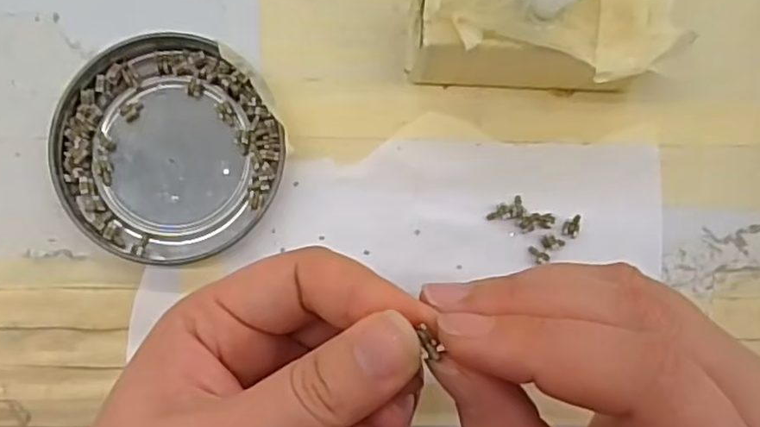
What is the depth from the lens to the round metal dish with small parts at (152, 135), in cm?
23.3
